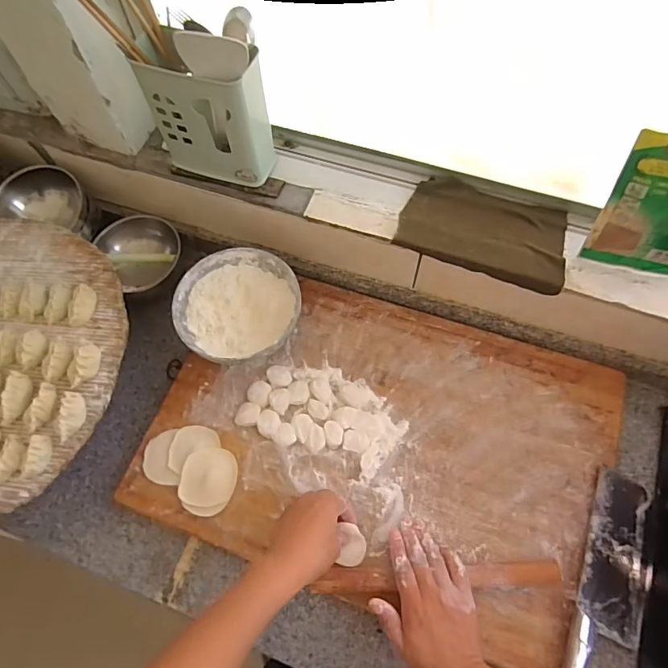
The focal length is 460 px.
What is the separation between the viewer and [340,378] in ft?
2.111

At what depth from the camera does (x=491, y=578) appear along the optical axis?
516 mm

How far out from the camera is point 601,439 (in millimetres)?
596

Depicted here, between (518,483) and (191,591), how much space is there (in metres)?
0.427

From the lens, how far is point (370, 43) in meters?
0.681

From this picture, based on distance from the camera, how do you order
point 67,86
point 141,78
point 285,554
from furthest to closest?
1. point 67,86
2. point 141,78
3. point 285,554

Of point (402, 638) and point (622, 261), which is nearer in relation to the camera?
point (402, 638)

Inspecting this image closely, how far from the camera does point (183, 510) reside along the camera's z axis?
584 millimetres

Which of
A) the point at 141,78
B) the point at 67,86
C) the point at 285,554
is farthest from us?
the point at 67,86

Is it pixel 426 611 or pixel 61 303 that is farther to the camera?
pixel 61 303

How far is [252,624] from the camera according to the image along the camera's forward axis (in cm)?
40.9

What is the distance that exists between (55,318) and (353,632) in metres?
0.526

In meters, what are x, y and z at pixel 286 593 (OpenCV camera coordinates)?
(-0.045, 0.243, 0.434)

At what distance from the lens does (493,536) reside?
557mm

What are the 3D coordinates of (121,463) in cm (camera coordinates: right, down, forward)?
(-29.2, 17.8, 63.6)

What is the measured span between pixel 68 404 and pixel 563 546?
0.597 meters

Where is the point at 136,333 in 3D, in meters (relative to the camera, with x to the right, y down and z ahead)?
(-0.307, -0.001, 0.720)

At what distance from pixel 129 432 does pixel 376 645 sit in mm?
419

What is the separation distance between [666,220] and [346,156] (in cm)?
39.2

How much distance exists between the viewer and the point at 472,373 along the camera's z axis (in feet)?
2.105

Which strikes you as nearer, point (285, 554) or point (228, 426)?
point (285, 554)

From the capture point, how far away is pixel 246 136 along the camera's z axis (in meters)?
0.553

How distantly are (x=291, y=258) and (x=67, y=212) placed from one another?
0.337 metres
